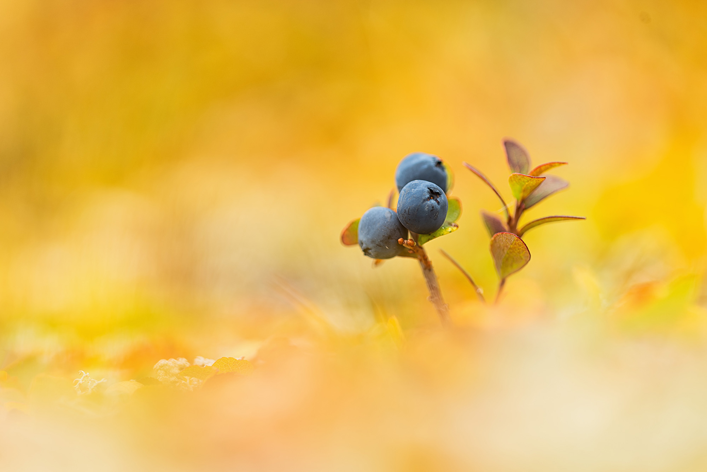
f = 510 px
[request] Tell me the width of the plant twig at 428,278 in the real world. Measure in cm. Just the number.
[reply] 0.2
[request] What's the length of the vector from the plant twig at 428,278 to the blueberry cluster at 410,207, in cm? Just the number.
[reply] 1.5
[request] length the blueberry cluster please
Measure in cm. Just the number.
[reply] 1.9
